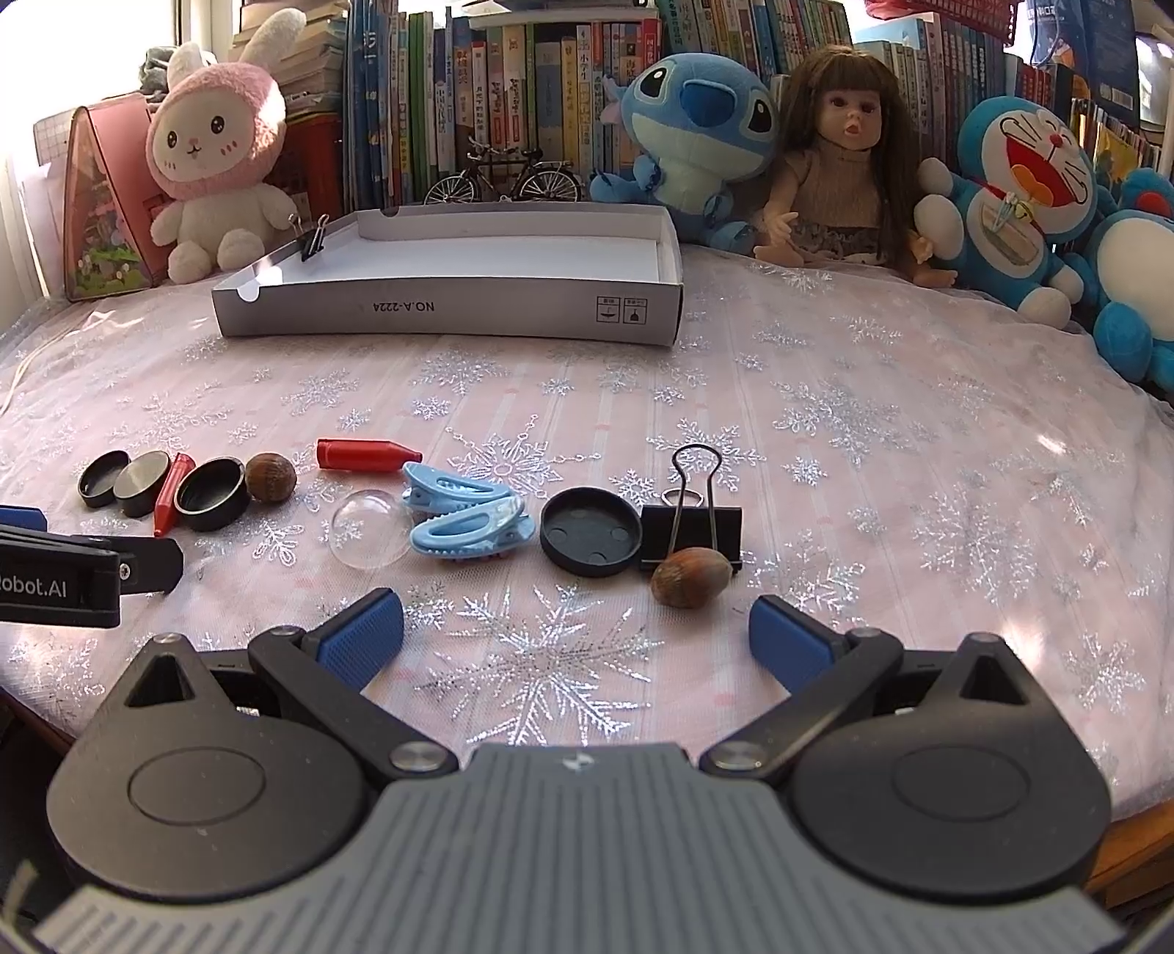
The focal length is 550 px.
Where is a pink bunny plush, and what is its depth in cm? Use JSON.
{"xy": [218, 130], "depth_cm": 36.8}
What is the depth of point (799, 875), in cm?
3.6
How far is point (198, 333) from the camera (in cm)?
32.3
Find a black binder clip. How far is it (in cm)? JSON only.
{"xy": [674, 525], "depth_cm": 17.2}
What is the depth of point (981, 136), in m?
0.36
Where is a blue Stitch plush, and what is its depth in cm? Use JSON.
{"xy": [698, 117], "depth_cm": 38.5}
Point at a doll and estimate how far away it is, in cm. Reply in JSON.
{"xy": [845, 194], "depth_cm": 42.0}
